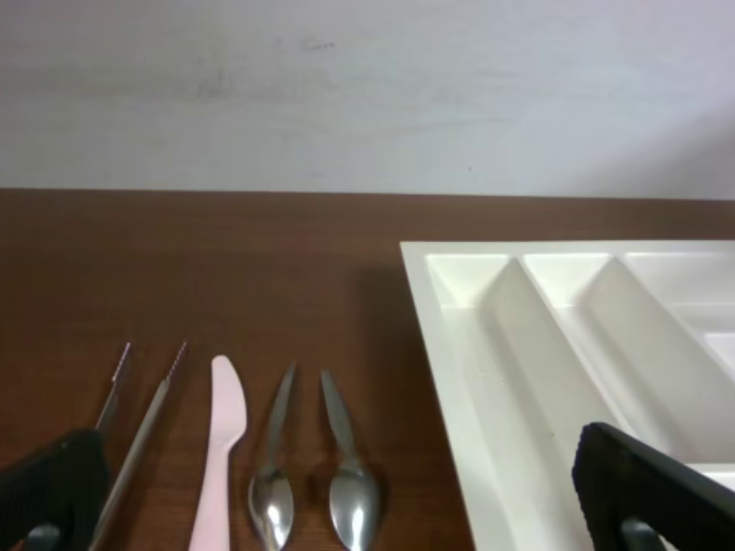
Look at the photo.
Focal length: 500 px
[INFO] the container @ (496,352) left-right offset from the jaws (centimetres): right: 11.4
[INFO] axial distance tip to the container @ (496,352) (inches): 9.4
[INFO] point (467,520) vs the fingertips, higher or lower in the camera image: lower
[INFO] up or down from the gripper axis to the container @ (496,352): down
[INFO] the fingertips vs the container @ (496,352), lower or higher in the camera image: lower
